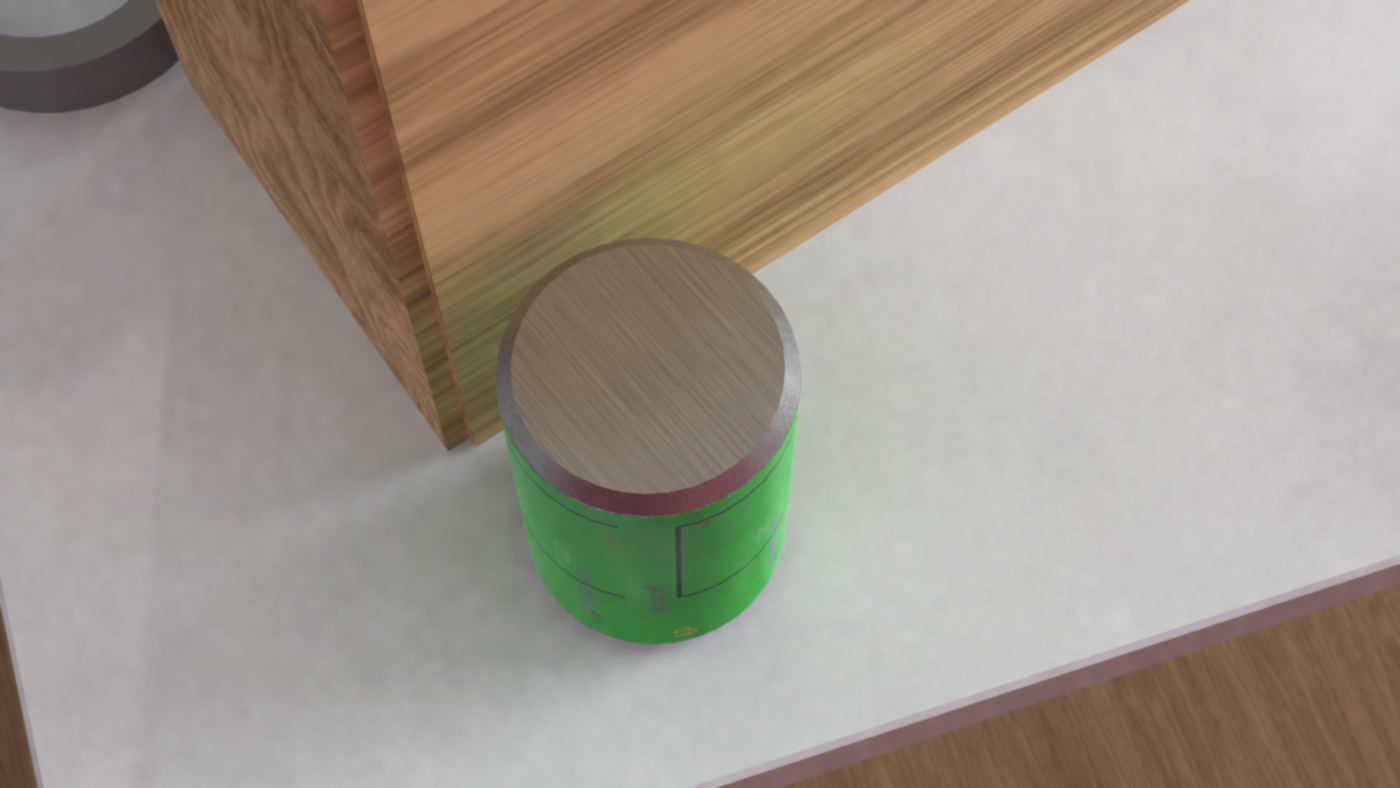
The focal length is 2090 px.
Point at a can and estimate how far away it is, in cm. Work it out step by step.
Position in the image: (651, 435)
Edge pixels: (506, 441), (794, 441)
Size in the image = 794 − 506 = 288 px
Actual size ≈ 6.9 cm
Distance from the camera = focal length × actual size / size in the image = 2090 × 6.9 / 288 = 50.1 cm
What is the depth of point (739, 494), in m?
0.498
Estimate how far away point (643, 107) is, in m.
0.509
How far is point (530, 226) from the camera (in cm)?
52.2
